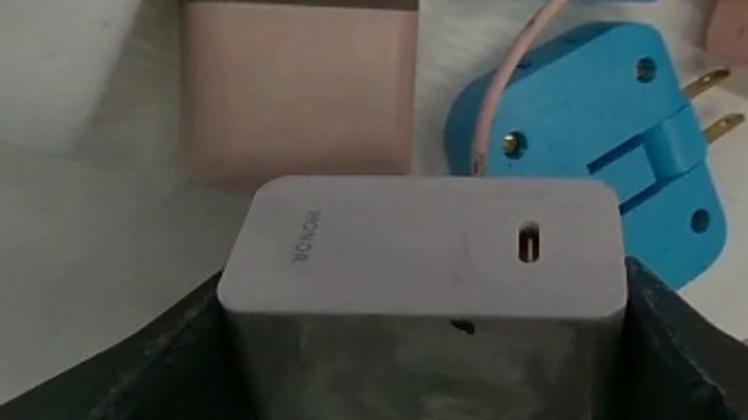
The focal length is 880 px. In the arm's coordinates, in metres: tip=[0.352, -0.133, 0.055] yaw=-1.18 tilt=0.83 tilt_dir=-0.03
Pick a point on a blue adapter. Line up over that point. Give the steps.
Blue adapter: at (596, 106)
Spot straight below the gripper: (440, 270)
Gap right in the picture ≈ 0.048 m
Gap up in the picture ≈ 0.024 m
Picture right, in the arm's axes = (cos(yaw), sin(yaw)) = (cos(-1.18), sin(-1.18)) = (0.381, -0.925)
Picture up, in the arm's axes = (-sin(yaw), cos(yaw)) = (0.925, 0.381)
Move = gap right * picture right + gap up * picture up = 0.048 * (0.381, -0.925) + 0.024 * (0.925, 0.381) = (0.040, -0.035) m
New position = tip + move = (0.352, -0.133) + (0.040, -0.035) = (0.392, -0.168) m
Length of the move = sqrt(0.040^2 + (-0.035)^2) = 0.053 m
Already lined up (within 0.02 m)? 0.053 >= 0.02, so no
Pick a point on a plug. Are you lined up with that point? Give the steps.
Plug: at (425, 322)
Spot straight below the gripper: (440, 270)
Gap right in the picture ≈ -0.015 m
Gap up in the picture ≈ 0.003 m
Picture right, in the arm's axes = (cos(yaw), sin(yaw)) = (cos(-1.18), sin(-1.18)) = (0.381, -0.925)
Picture up, in the arm's axes = (-sin(yaw), cos(yaw)) = (0.925, 0.381)
Move = gap right * picture right + gap up * picture up = -0.015 * (0.381, -0.925) + 0.003 * (0.925, 0.381) = (-0.003, 0.015) m
New position = tip + move = (0.352, -0.133) + (-0.003, 0.015) = (0.349, -0.118) m
Length of the move = sqrt((-0.003)^2 + 0.015^2) = 0.015 m
Lined up (within 0.02 m)? 0.015 < 0.02, so yes
